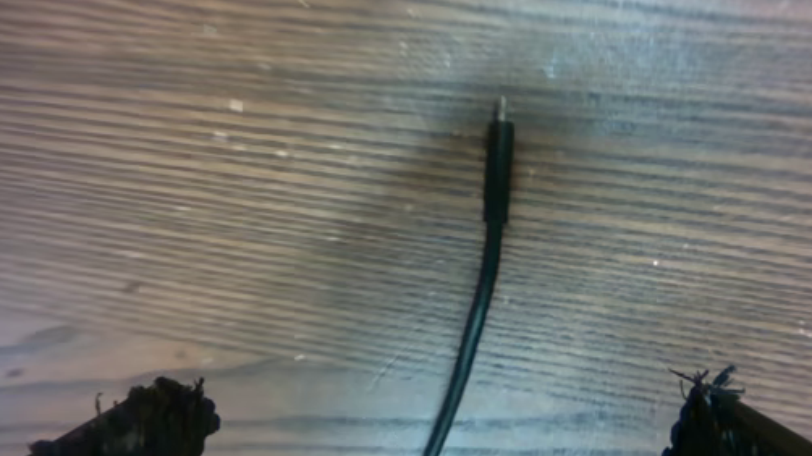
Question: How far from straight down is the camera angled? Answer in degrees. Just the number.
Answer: 17

